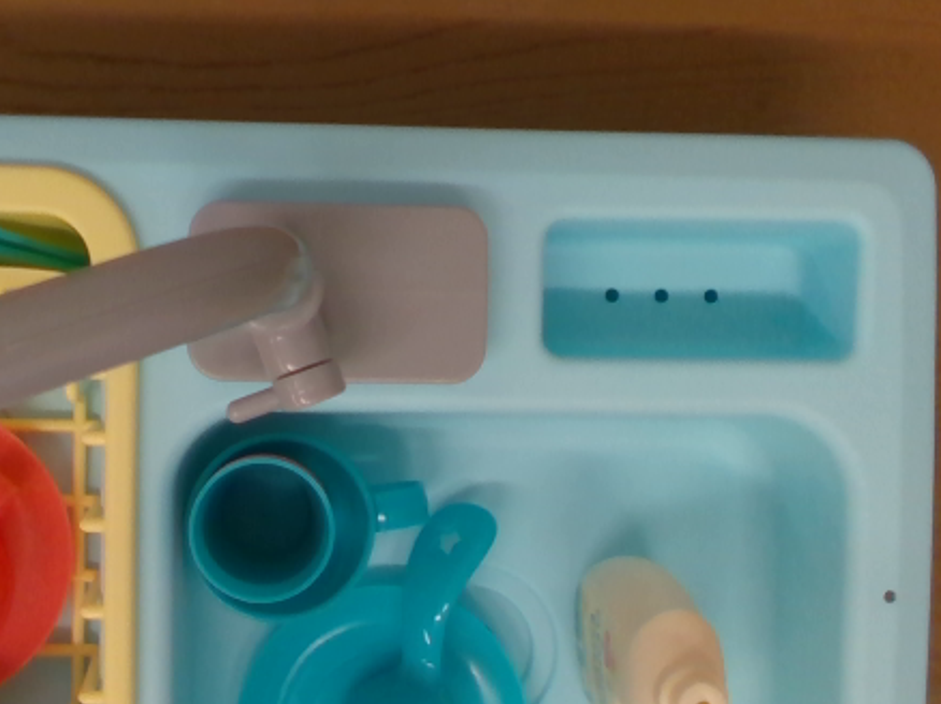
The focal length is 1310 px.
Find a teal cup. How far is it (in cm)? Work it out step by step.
Location: (282, 518)
Edges: (235, 445), (354, 581)
Apparent size = sqrt((354 - 235)**2 + (581 - 445)**2) = 181 px
Actual size ~ 5.5 cm
Depth = focal length * actual size / apparent size = 1310 * 5.5 / 181 = 39.8 cm
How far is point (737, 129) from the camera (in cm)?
48.0
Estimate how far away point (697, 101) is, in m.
0.479
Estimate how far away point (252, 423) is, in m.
0.398
